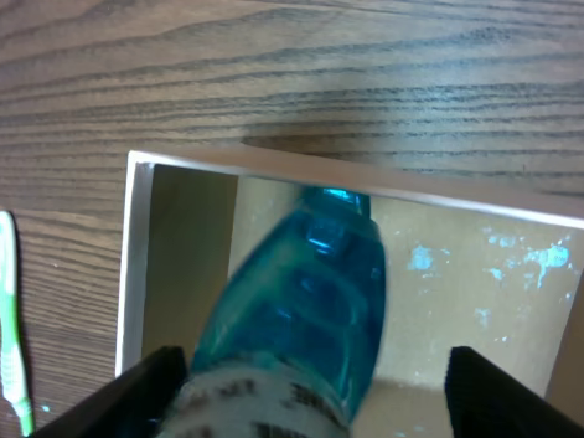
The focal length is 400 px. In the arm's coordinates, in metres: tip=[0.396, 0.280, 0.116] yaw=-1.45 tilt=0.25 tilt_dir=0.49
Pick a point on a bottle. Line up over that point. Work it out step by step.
Bottle: pixel (273, 392)
Going straight down, the gripper lands at: (332, 242)
Gap right in the image ≈ -0.004 m
Gap up in the image ≈ 0.010 m, ignoring height (the point only appears below the landing spot because of the viewpoint)
Image right, in the arm's axes = (cos(yaw), sin(yaw)) = (cos(-1.45), sin(-1.45)) = (0.121, -0.993)
Image up, in the arm's axes = (-sin(yaw), cos(yaw)) = (0.993, 0.121)
Move = gap right × image right + gap up × image up = -0.004 × (0.121, -0.993) + 0.010 × (0.993, 0.121) = (0.009, 0.005) m
Goal = tip + move = (0.396, 0.280) + (0.009, 0.005) = (0.405, 0.285) m
Distance to move = √(0.009² + 0.005²) = 0.010 m
Lined up before moving (within 0.02 m)? 0.010 < 0.02, so yes
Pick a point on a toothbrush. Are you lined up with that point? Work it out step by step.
Toothbrush: pixel (4, 228)
Going straight down, the gripper lands at: (332, 242)
Gap right in the image ≈ -0.192 m
Gap up in the image ≈ 0.002 m
Image right, in the arm's axes = (cos(yaw), sin(yaw)) = (cos(-1.45), sin(-1.45)) = (0.121, -0.993)
Image up, in the arm's axes = (-sin(yaw), cos(yaw)) = (0.993, 0.121)
Move = gap right × image right + gap up × image up = -0.192 × (0.121, -0.993) + 0.002 × (0.993, 0.121) = (-0.021, 0.191) m
Goal = tip + move = (0.396, 0.280) + (-0.021, 0.191) = (0.375, 0.471) m
Distance to move = √((-0.021)² + 0.191²) = 0.192 m
Lined up (within 0.02 m)? 0.192 ≥ 0.02, so no
